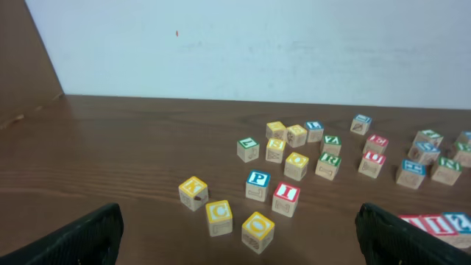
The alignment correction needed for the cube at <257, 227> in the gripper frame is 0.025 m right and 0.153 m down.
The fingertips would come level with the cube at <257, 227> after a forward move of 0.135 m.
